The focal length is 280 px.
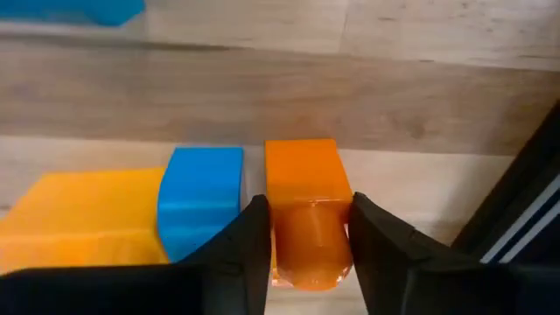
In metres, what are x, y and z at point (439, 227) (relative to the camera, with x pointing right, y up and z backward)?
(0.099, -0.045, -0.180)

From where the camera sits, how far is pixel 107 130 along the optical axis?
0.404 ft

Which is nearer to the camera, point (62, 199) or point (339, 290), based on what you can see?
point (62, 199)

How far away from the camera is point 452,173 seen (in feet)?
0.497

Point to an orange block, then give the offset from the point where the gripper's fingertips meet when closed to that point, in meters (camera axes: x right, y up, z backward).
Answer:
(301,175), offset (-0.004, 0.012, -0.002)

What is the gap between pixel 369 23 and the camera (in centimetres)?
10.2

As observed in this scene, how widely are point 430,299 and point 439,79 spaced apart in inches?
3.72

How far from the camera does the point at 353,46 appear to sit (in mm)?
107

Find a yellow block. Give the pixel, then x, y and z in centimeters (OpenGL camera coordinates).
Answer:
[79, 218], at (-7.9, -2.3, -10.9)

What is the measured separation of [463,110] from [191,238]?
128 millimetres

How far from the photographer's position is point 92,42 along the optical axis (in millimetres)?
100

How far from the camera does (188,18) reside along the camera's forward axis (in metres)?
0.097

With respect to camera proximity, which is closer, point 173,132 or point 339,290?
point 173,132

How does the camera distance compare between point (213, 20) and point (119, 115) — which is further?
point (119, 115)

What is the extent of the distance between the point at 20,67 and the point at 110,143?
40 mm

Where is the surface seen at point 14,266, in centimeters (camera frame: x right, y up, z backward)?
(-9.7, -3.9, -10.2)

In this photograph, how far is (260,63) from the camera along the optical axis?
0.357 ft

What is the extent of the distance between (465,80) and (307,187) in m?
0.081

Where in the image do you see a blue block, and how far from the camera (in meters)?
[203,197], 0.107 meters

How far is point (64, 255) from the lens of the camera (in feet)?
0.334
